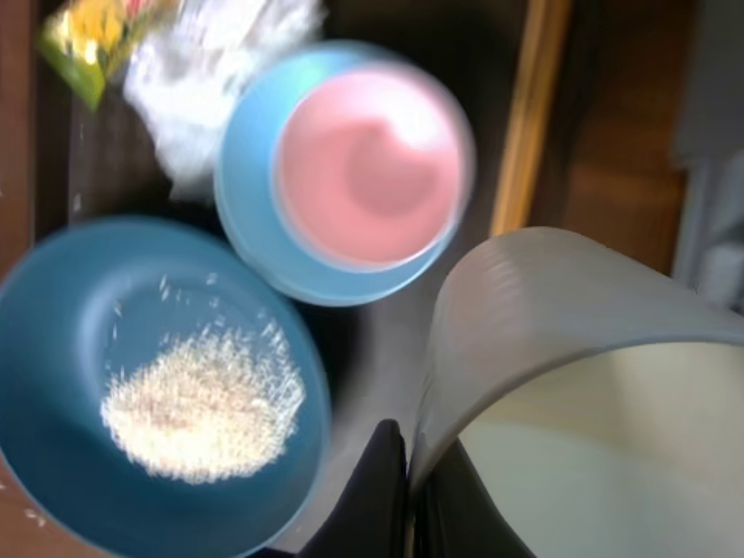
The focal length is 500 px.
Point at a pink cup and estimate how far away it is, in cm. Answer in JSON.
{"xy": [374, 152], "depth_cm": 27.4}
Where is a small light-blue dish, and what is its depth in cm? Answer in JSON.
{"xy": [130, 281], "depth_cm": 30.4}
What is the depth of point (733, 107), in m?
0.217
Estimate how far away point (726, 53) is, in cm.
23.0
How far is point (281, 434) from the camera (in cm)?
31.4
